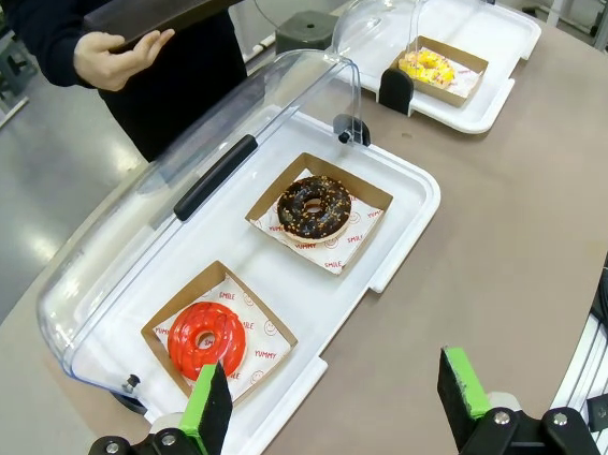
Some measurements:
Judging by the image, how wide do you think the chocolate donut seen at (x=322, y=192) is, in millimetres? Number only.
91
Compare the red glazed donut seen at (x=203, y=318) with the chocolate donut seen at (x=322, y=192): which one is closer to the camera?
red glazed donut
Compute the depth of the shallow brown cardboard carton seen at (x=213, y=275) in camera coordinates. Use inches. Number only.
17.9
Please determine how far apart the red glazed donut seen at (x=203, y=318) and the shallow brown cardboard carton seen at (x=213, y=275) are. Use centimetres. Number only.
5.7
